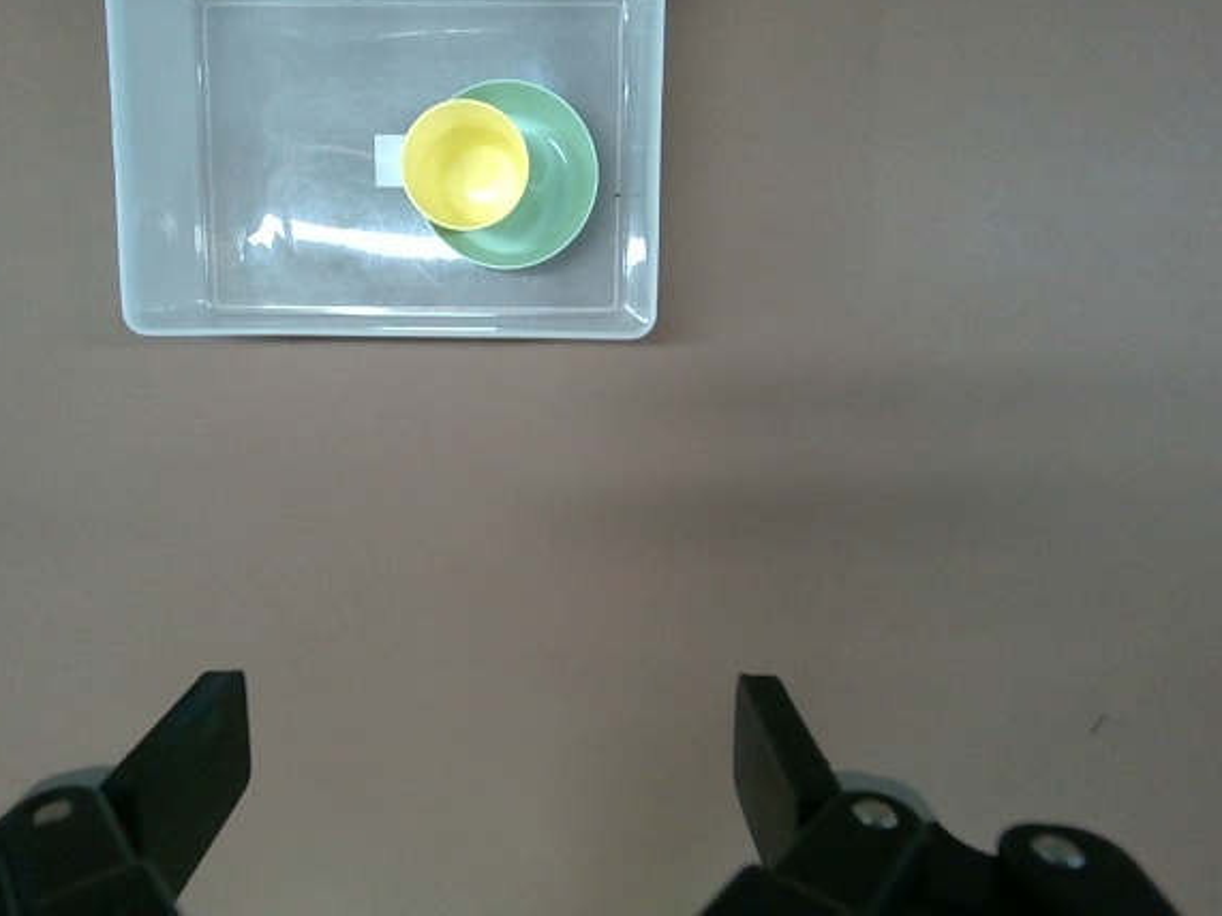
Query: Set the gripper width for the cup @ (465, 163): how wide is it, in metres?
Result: 0.078
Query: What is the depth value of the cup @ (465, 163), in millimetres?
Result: 522
